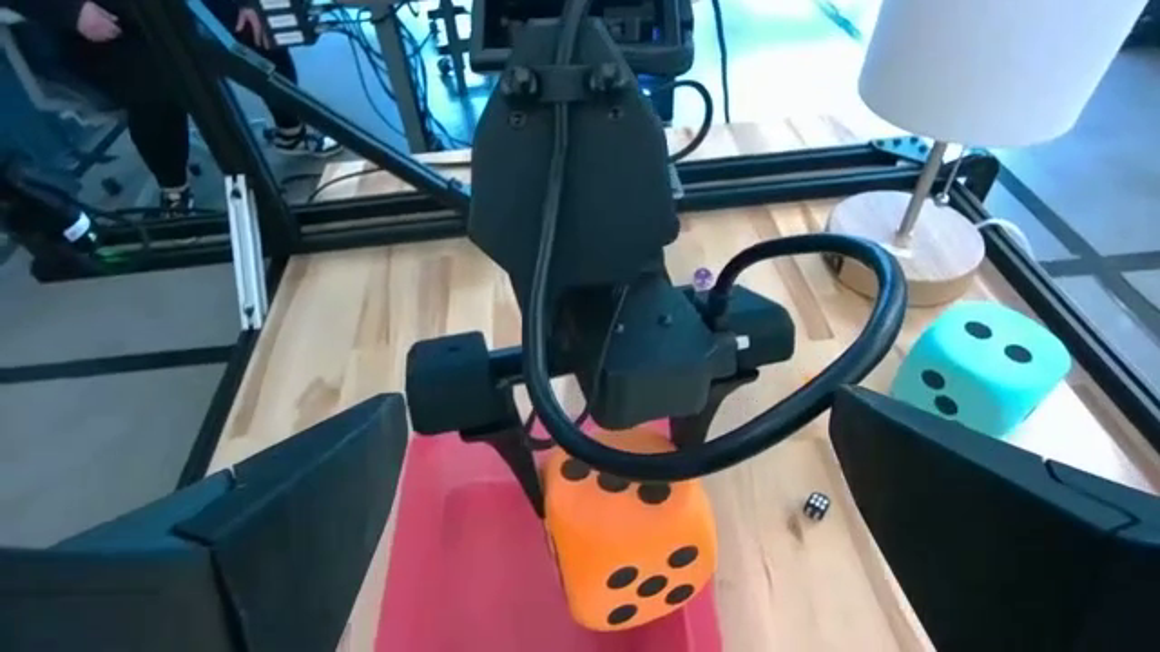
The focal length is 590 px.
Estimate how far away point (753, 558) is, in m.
0.398
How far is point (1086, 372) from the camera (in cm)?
48.0
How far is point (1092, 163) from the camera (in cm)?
211.2
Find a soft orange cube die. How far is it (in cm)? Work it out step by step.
Pixel: (629, 527)
Edge pixels: (553, 542), (715, 529)
Size in pixels = √((715 − 553)² + (542 − 529)²) = 163 px
Real size ≈ 6.6 cm
Distance from the camera = focal length × real size ÷ size in pixels = 590 × 6.6 ÷ 163 = 23.9 cm
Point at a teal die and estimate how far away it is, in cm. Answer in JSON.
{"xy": [985, 368], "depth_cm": 39.5}
